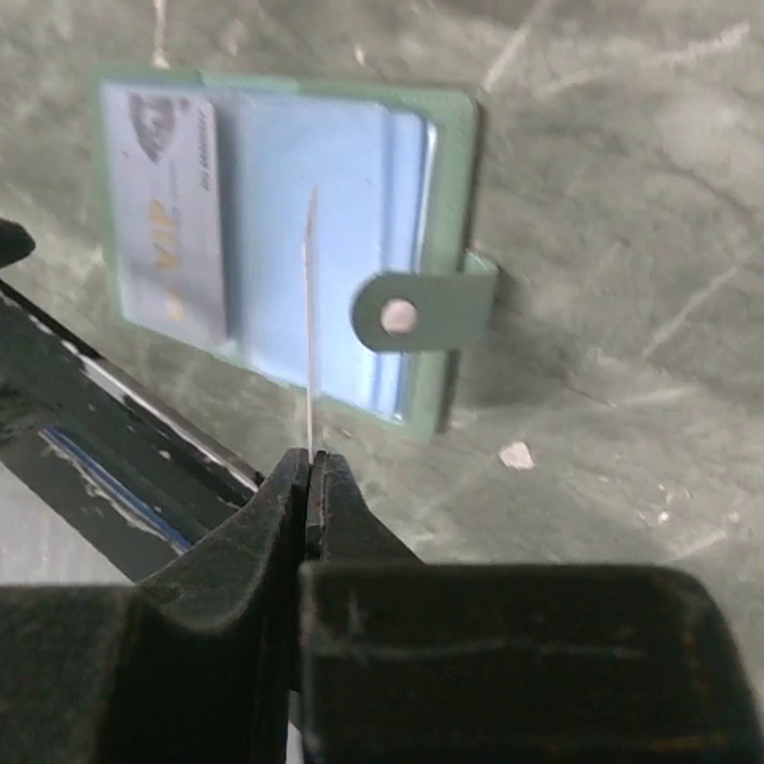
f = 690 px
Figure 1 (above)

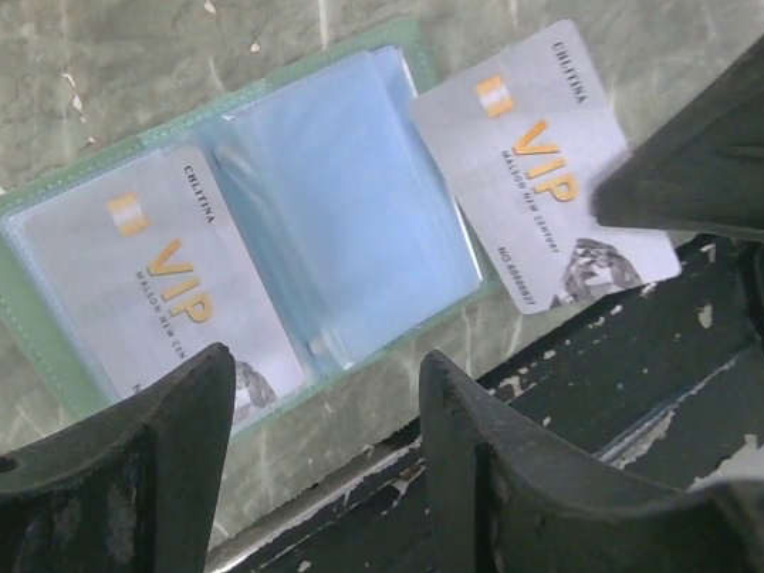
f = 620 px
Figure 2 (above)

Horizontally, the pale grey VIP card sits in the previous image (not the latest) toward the left.
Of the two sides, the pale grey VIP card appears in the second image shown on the right.
